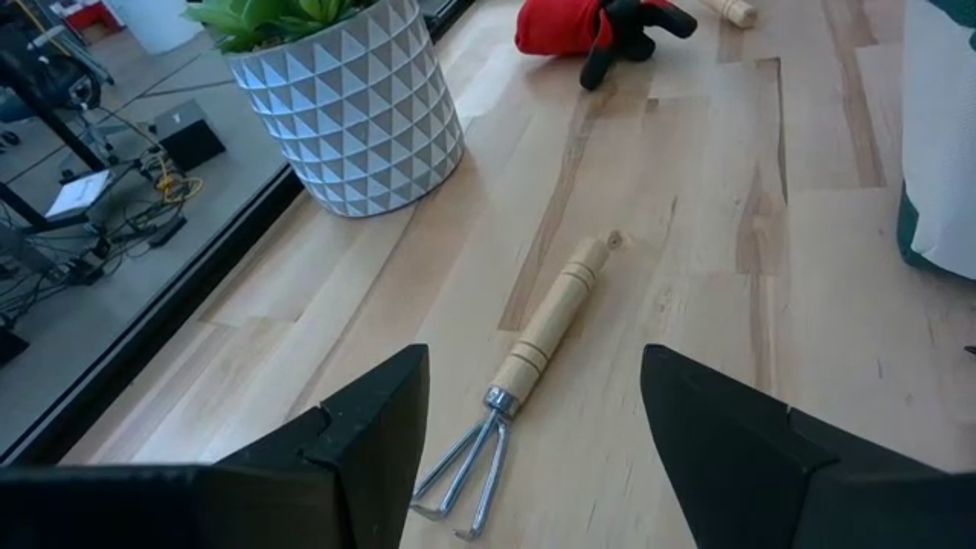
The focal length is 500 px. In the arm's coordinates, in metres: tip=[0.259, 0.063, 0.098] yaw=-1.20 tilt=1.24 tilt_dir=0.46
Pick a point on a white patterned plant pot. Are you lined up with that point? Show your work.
White patterned plant pot: pixel (346, 89)
Going straight down, the gripper lands at: (593, 545)
Error right in the picture ≈ -0.099 m
Error up in the picture ≈ 0.227 m
Picture right, in the arm's axes = (cos(yaw), sin(yaw)) = (cos(-1.20), sin(-1.20)) = (0.362, -0.932)
Picture up, in the arm's axes = (-sin(yaw), cos(yaw)) = (0.932, 0.362)
Move = error right × picture right + error up × picture up = -0.099 × (0.362, -0.932) + 0.227 × (0.932, 0.362) = (0.176, 0.174) m
Target = tip + move = (0.259, 0.063) + (0.176, 0.174) = (0.435, 0.237) m
Distance to move = √(0.176² + 0.174²) = 0.247 m
Lined up (within 0.02 m)? 0.247 ≥ 0.02, so no
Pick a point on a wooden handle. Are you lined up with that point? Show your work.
Wooden handle: pixel (526, 360)
Going straight down, the gripper lands at: (593, 545)
Error right in the picture ≈ -0.016 m
Error up in the picture ≈ 0.071 m
Picture right, in the arm's axes = (cos(yaw), sin(yaw)) = (cos(-1.20), sin(-1.20)) = (0.362, -0.932)
Picture up, in the arm's axes = (-sin(yaw), cos(yaw)) = (0.932, 0.362)
Move = error right × picture right + error up × picture up = -0.016 × (0.362, -0.932) + 0.071 × (0.932, 0.362) = (0.060, 0.041) m
Target = tip + move = (0.259, 0.063) + (0.060, 0.041) = (0.319, 0.104) m
Distance to move = √(0.060² + 0.041²) = 0.073 m
Lined up (within 0.02 m)? 0.073 ≥ 0.02, so no
